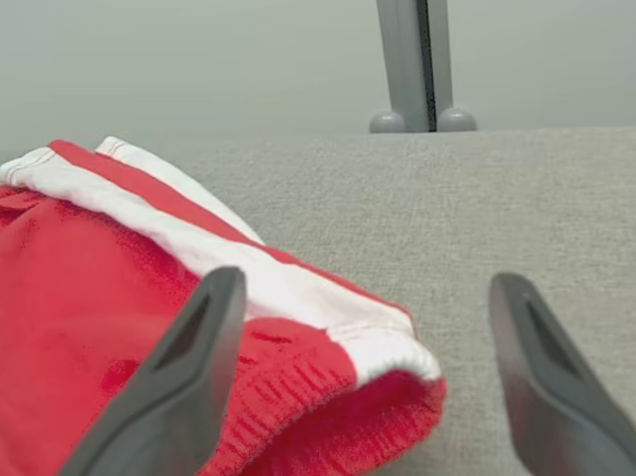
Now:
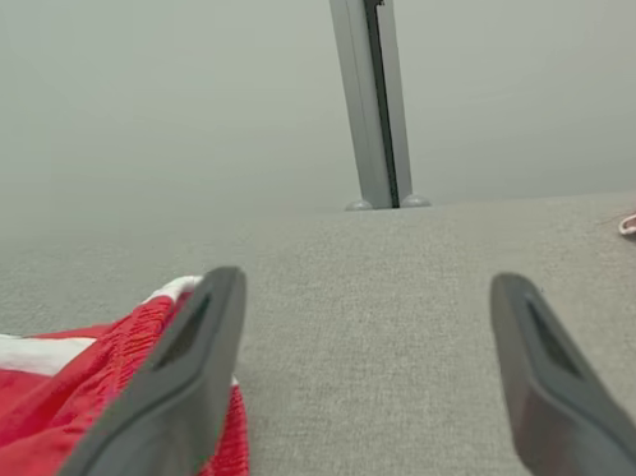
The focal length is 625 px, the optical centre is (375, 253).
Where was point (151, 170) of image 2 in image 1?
[144, 65]
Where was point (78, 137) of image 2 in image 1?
[59, 23]
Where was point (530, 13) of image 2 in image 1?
out of view
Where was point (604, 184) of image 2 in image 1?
out of view
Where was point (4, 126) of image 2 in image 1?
out of view
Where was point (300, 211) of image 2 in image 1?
[318, 120]
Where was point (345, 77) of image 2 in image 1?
out of view
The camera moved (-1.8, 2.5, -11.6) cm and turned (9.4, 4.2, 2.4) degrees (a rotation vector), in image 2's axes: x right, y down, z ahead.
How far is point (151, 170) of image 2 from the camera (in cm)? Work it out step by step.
Match in image 1: (144, 65)
Lens distortion: small
With the camera's turn undone = (144, 65) rotated by (-9.4, -4.2, -2.4) degrees = (94, 179)
Parallax in x = 94 - 151 = -57 px
Pixels from centre = 94 - 375 = -281 px
Depth = (focal length * move right - pixels from centre * move ahead) / parallax = (625 * (-1.8) - (-281) * (-11.6)) / (-57) = (-1125 - 3259.6) / (-57) = -4384.6 / (-57) = 76.9 cm
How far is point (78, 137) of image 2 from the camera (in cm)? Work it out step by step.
Match in image 1: (59, 23)
Lens distortion: small
With the camera's turn undone = (59, 23) rotated by (-9.4, -4.2, -2.4) degrees = (8, 141)
Parallax in x = 8 - 78 = -70 px
Pixels from centre = 8 - 375 = -367 px
Depth = (focal length * move right - pixels from centre * move ahead) / parallax = (625 * (-1.8) - (-367) * (-11.6)) / (-70) = (-1125 - 4257.2) / (-70) = -5382.2 / (-70) = 76.9 cm
